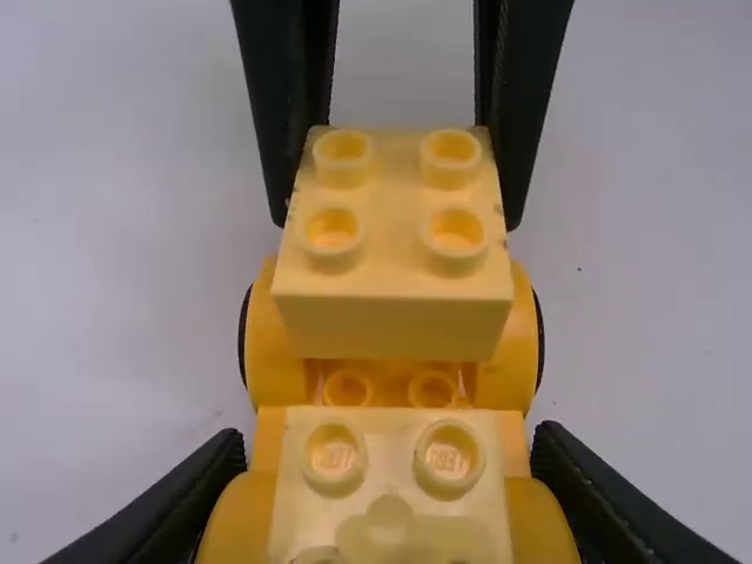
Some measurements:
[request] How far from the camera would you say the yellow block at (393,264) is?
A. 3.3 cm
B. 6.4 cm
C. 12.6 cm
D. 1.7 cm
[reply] B. 6.4 cm
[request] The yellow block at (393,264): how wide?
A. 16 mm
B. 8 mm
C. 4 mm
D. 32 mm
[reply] D. 32 mm
